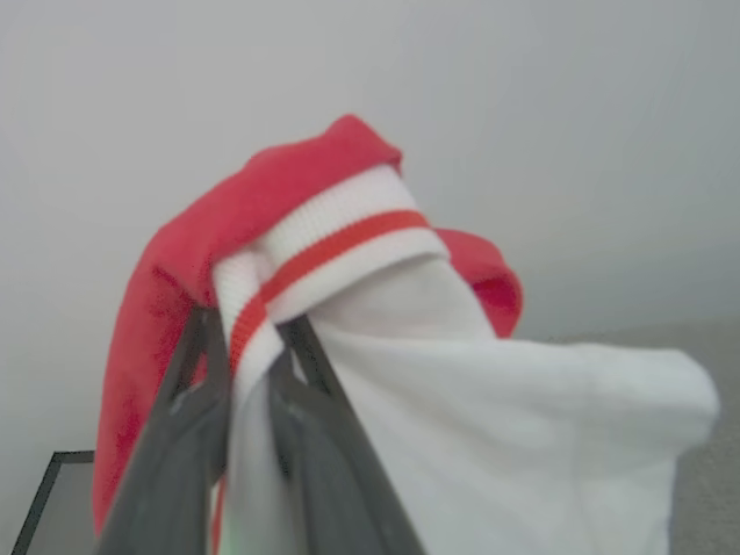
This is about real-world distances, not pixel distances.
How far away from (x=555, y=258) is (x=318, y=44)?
10.74 inches

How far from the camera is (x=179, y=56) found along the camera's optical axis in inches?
15.24

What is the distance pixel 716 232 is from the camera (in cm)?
51.0

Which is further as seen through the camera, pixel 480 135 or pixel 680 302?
pixel 680 302

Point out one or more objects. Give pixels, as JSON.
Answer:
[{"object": "garment", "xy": [507, 474]}]

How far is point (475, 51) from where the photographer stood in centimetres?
39.7

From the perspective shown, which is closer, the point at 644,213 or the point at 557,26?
the point at 557,26

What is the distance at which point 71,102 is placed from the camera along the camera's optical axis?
1.324ft

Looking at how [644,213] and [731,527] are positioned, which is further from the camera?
[644,213]

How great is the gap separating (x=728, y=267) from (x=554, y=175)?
0.587 feet

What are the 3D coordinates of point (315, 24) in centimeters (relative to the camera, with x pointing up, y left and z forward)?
(17.3, 3.6, 37.7)

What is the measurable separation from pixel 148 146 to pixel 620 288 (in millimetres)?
422

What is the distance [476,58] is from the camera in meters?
0.401

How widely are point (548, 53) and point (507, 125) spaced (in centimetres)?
5.7

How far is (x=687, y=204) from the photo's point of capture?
0.491 meters

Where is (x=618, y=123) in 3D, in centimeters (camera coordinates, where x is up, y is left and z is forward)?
(11.2, -17.6, 44.1)

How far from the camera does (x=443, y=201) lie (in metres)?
0.482

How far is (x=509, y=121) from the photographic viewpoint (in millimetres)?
436
